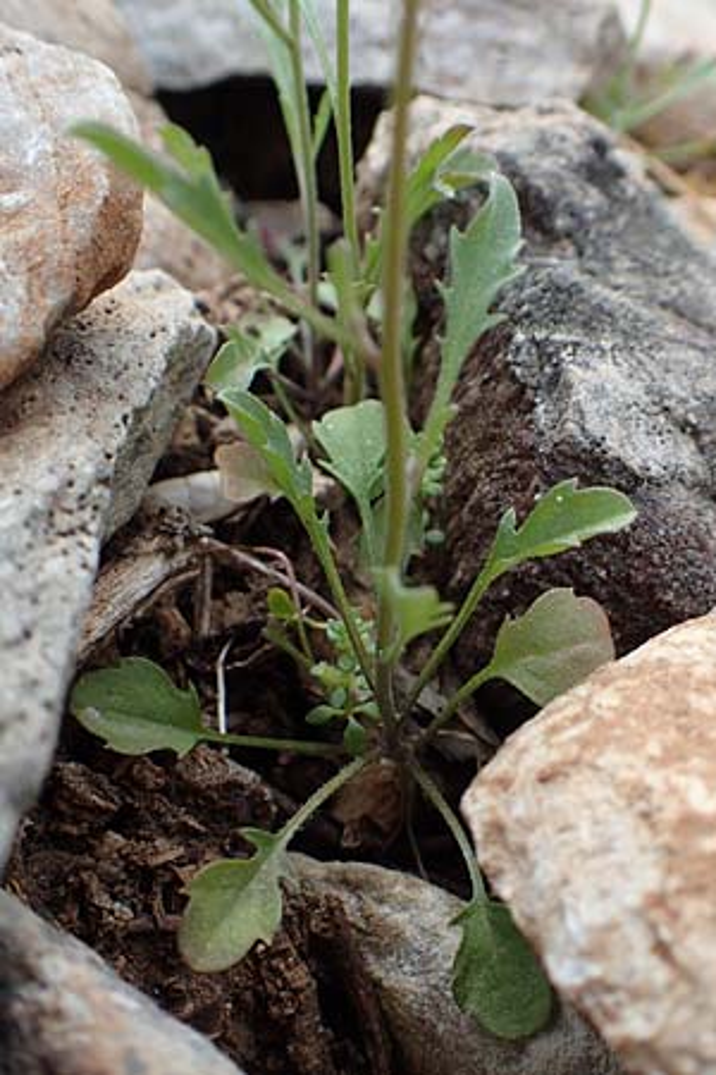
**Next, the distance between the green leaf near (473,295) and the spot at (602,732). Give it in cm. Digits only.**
5.7

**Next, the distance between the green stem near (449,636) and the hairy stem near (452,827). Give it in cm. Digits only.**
2.4

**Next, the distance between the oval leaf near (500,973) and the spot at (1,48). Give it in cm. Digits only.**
12.3

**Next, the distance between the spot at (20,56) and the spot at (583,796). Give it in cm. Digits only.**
11.2

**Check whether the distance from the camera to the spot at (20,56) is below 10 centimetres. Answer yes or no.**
No

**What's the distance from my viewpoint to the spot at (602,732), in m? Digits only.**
0.224

